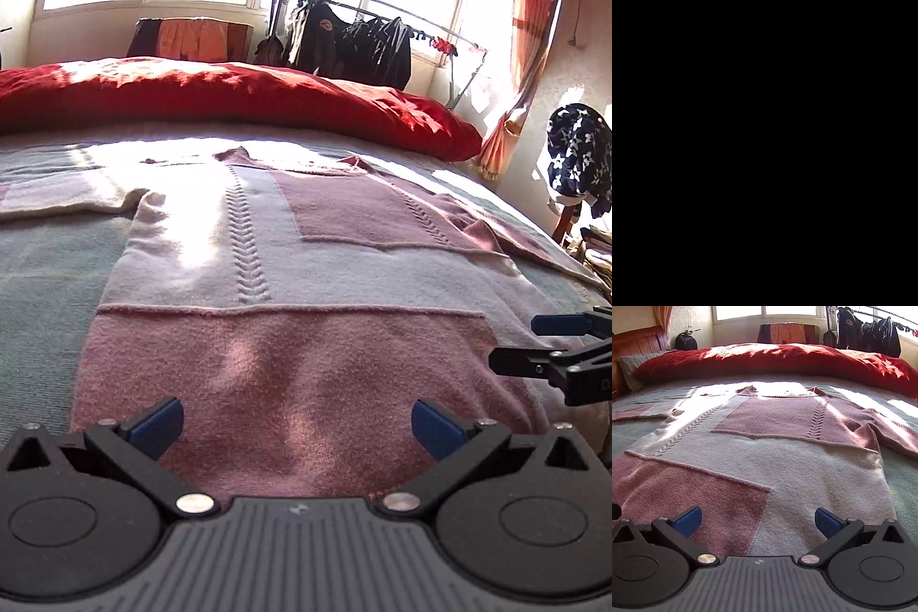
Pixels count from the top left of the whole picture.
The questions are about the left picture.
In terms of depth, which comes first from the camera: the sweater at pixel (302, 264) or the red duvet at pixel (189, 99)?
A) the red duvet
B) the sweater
B

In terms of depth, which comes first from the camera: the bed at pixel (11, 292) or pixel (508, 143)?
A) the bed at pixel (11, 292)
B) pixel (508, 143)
A

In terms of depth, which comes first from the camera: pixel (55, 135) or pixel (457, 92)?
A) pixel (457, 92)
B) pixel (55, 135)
B

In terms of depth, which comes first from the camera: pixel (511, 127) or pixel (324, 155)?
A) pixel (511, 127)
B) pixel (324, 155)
B

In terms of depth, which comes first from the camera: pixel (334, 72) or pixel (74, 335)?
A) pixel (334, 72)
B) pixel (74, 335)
B

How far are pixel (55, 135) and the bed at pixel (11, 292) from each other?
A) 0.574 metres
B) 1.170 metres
A

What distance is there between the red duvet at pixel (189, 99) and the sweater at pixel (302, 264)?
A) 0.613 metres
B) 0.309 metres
A

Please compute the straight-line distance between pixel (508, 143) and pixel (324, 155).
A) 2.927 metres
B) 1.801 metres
B

